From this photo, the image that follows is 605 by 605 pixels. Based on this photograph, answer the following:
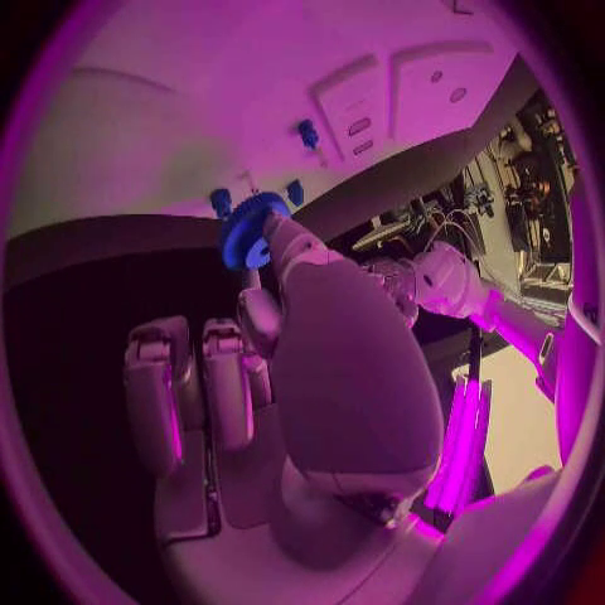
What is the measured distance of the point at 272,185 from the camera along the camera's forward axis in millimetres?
188

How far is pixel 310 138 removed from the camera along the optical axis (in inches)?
4.61

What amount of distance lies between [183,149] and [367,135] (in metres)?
0.171

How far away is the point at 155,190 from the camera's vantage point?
0.337 ft

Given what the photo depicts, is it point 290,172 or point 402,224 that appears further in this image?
point 402,224

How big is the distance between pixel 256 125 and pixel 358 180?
214mm

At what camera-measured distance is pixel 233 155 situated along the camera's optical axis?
0.119 meters

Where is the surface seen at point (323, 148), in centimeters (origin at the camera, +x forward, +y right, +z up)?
(15.2, 2.7, 13.1)

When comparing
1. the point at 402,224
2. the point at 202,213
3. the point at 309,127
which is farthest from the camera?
the point at 402,224

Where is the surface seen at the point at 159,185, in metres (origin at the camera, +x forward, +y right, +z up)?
(0.101, -0.115, 0.078)

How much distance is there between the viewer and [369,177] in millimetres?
251

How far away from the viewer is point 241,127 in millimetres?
97

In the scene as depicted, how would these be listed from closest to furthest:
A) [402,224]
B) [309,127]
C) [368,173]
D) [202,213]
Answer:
[309,127]
[202,213]
[368,173]
[402,224]

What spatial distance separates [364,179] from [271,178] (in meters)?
0.179

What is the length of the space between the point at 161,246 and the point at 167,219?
6.1cm

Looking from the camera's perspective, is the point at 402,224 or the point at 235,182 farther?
the point at 402,224

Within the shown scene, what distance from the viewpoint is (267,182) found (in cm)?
17.7

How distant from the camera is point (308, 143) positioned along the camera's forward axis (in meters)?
0.120

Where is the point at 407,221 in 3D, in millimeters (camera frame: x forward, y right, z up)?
(1243, 963, 568)

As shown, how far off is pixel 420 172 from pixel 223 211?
39.4 cm

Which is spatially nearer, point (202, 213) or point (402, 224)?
point (202, 213)

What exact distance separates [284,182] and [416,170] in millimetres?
292

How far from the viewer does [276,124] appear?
0.106m
